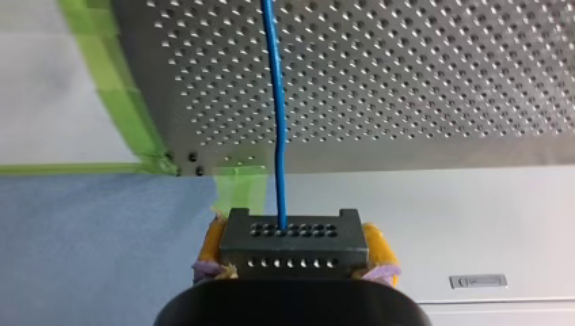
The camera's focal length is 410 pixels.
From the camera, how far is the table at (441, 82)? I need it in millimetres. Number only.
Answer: 400
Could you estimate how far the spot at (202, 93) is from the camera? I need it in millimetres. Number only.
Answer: 421
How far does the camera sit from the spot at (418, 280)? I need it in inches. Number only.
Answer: 35.2
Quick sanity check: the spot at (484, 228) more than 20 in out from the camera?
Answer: Yes
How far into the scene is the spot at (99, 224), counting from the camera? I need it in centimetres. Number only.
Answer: 66.1
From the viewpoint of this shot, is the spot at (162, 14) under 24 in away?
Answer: Yes
